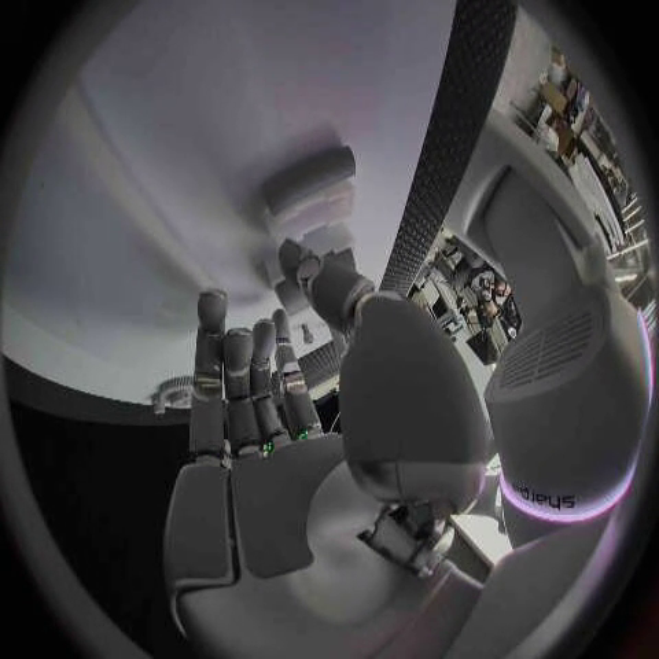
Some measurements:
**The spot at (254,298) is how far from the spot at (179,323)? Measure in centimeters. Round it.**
7 centimeters

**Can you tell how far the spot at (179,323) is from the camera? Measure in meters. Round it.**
0.13 meters

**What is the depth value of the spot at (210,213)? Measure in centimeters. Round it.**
8 centimeters

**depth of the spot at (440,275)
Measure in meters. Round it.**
2.03 meters

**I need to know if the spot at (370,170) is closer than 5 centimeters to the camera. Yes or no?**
no

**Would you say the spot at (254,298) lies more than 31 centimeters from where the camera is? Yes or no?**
no

